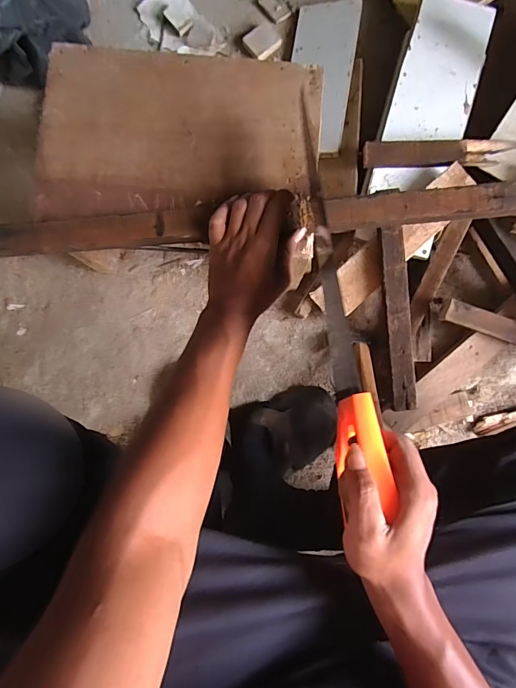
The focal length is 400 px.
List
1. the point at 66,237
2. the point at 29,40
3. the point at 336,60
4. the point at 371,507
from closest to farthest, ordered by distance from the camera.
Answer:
the point at 371,507, the point at 66,237, the point at 29,40, the point at 336,60

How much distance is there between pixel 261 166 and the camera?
454 mm

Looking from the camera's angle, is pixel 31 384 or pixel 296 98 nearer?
pixel 296 98

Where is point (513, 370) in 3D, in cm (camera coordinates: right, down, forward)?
(42.4, 4.5, 67.0)

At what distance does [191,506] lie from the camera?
27.6 centimetres

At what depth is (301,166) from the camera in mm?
451

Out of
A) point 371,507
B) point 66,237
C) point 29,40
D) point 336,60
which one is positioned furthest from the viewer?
point 336,60

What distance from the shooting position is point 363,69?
2.141 ft

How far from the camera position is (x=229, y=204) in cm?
41.7

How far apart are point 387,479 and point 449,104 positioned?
1.980 ft

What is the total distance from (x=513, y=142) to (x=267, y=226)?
461 mm

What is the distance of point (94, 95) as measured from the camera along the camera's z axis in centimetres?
46.2

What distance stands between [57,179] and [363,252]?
1.382 ft

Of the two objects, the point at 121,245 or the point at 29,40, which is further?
the point at 29,40

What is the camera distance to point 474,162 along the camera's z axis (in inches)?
24.71

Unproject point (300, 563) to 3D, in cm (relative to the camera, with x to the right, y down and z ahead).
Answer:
(3.6, 18.7, 34.2)

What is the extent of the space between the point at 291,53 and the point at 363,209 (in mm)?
433

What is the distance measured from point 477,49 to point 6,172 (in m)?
0.779

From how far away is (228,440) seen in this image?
2.025 ft

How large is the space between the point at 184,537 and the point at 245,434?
35.4 cm

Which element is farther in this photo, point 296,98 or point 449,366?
point 449,366

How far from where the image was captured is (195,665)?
0.983 ft

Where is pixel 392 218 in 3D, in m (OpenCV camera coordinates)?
(0.142, -0.132, 0.424)
